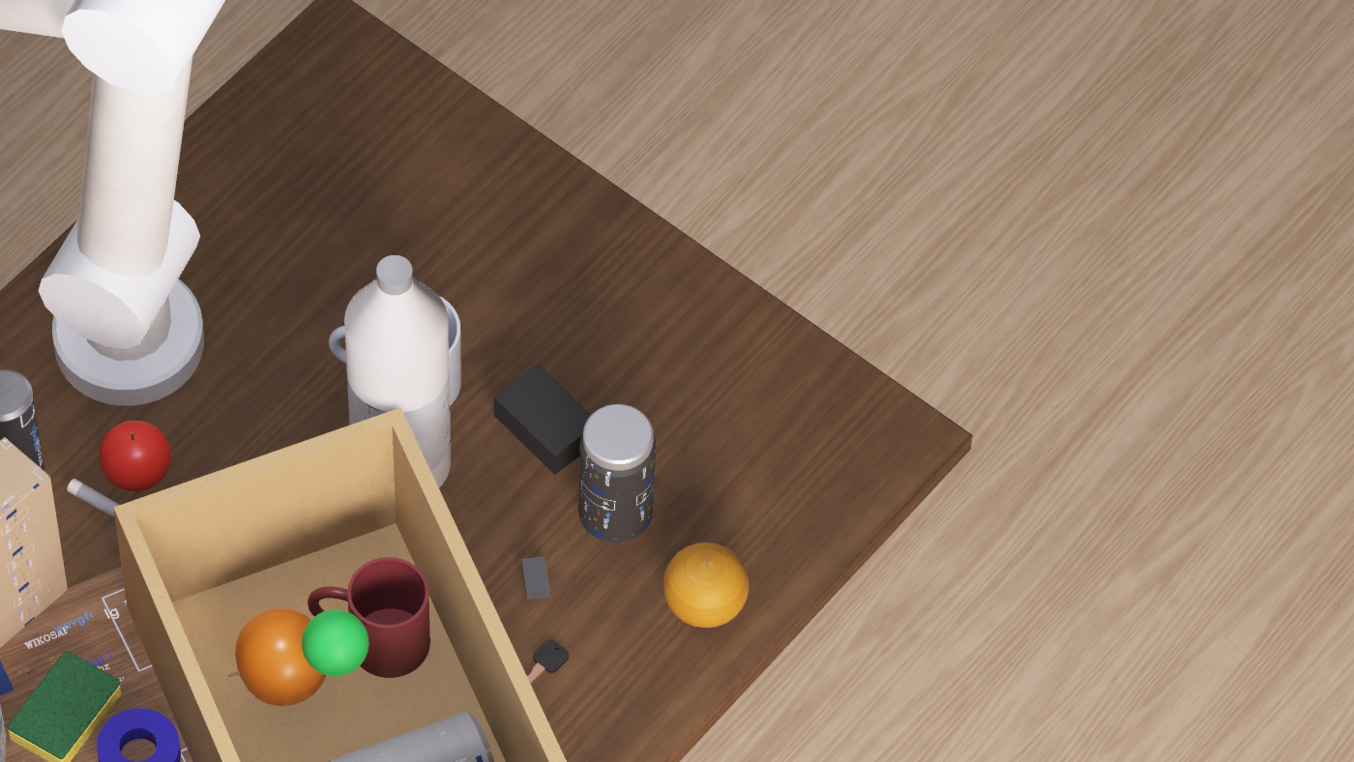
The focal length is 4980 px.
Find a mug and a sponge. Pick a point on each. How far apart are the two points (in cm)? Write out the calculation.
Mug: at (387, 614), depth ≈ 433.0 cm
Sponge: at (64, 709), depth ≈ 425.2 cm
Difference in the image plane ≈ 28.2 cm
Depth difference = 433.0 − 425.2 = 7.8 cm
Total distance = √(difference in the image plane² + depth difference²) = √(28.2² + 7.8²) = 29.3 cm
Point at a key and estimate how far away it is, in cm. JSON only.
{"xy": [547, 659], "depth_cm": 431.6}
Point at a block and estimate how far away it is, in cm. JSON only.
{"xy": [535, 577], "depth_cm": 435.0}
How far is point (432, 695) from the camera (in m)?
4.29
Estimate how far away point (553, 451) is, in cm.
439.1
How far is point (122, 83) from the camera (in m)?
4.00
